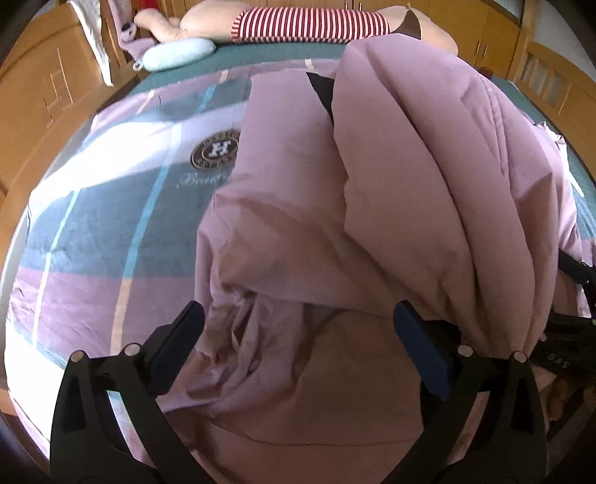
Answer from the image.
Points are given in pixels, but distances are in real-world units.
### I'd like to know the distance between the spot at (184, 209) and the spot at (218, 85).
364mm or so.

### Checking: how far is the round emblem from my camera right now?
It's 279mm away.

